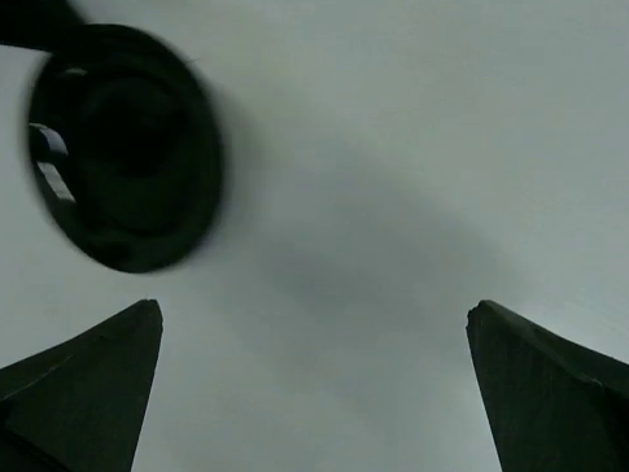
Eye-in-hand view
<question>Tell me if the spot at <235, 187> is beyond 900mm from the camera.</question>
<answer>no</answer>
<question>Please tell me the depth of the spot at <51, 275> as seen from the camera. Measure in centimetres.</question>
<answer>Roughly 41.3cm from the viewpoint.</answer>
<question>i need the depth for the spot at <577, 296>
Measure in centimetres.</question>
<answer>Roughly 31.1cm from the viewpoint.</answer>
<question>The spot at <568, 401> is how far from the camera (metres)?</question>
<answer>Looks like 0.090m.</answer>
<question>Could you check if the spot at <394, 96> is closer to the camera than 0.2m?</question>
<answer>no</answer>
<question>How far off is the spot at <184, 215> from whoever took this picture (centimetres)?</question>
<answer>Roughly 30.8cm.</answer>
